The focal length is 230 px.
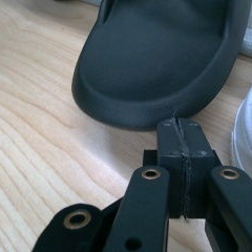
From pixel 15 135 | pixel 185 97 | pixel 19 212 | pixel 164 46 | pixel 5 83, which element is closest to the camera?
pixel 185 97

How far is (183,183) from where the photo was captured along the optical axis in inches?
2.99

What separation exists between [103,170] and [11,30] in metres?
0.194

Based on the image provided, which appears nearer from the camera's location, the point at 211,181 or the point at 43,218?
the point at 211,181

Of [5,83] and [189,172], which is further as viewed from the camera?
[5,83]

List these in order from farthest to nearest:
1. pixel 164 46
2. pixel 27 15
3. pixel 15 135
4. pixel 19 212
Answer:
pixel 27 15
pixel 15 135
pixel 19 212
pixel 164 46

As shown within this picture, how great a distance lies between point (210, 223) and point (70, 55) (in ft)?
0.600

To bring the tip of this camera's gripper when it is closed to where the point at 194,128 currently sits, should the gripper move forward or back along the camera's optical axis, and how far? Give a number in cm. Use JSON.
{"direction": "back", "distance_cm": 2.0}

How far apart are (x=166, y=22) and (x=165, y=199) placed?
0.109 meters

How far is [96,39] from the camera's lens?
14.0 cm

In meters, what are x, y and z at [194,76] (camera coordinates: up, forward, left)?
(0.022, 0.097, -0.030)

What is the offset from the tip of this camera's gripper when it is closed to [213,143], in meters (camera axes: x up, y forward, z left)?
(-0.004, 0.024, -0.029)

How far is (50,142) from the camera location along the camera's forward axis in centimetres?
16.5

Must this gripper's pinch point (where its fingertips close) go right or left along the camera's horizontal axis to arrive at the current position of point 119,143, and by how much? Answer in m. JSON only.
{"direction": "left", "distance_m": 0.029}

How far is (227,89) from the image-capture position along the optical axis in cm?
15.1

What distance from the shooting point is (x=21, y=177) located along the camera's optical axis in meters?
0.156

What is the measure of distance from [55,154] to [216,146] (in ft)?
0.343

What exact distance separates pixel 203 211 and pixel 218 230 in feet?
0.035

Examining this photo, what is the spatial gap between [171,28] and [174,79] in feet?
0.152

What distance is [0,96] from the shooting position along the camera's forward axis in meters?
0.202

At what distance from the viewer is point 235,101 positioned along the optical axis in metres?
0.145

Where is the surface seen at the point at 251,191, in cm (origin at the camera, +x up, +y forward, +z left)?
(-1.8, 5.8, -3.4)

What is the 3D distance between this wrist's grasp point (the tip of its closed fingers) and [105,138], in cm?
5.9

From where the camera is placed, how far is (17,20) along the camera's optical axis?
25.9 centimetres

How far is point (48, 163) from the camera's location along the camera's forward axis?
15.6 centimetres

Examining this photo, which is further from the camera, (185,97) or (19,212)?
(19,212)

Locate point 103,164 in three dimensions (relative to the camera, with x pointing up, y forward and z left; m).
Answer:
(-0.024, 0.146, 0.013)
